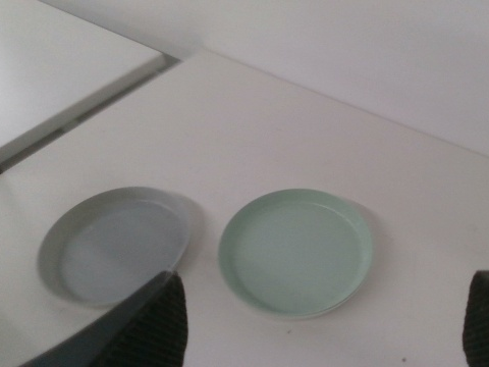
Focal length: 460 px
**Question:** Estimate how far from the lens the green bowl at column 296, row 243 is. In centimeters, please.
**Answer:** about 57.1 cm

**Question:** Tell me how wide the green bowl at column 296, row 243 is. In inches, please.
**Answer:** about 7.0 in

